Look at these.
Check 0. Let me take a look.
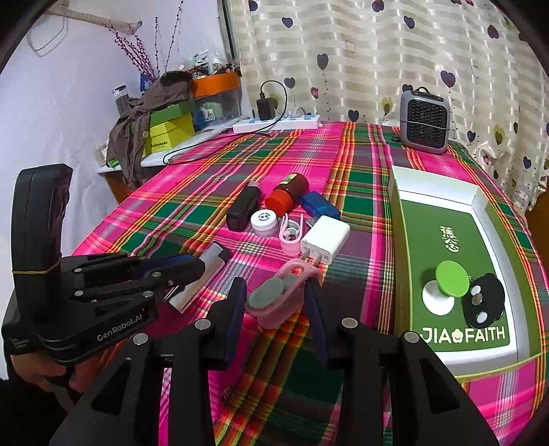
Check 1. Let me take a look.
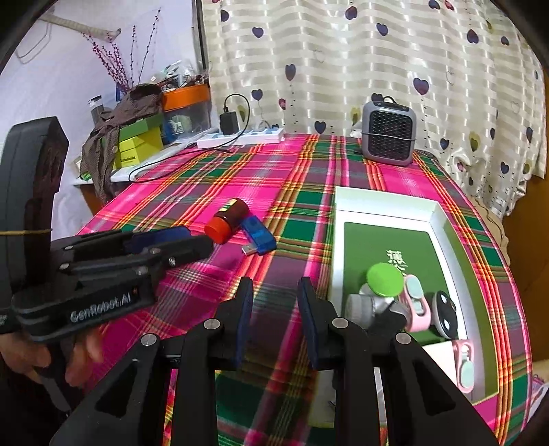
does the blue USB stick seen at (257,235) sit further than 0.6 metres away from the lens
No
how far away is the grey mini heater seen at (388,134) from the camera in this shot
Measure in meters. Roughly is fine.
0.35 metres
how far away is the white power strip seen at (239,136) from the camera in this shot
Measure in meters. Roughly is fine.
0.53 metres
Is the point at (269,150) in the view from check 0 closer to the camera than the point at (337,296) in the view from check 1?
No
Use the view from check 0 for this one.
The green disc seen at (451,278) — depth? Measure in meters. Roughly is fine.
0.11 metres
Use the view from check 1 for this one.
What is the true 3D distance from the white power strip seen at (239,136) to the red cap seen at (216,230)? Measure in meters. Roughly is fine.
0.40 metres
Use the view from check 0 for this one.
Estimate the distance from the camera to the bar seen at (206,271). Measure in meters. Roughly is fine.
0.18 metres
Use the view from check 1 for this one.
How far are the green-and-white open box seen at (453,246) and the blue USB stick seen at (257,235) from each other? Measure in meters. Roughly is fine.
0.22 metres
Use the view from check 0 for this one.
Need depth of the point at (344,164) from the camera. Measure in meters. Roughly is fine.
0.33 metres
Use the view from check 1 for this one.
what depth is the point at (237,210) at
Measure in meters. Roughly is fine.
0.25 metres
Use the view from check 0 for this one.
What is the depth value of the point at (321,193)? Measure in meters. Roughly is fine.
0.27 metres
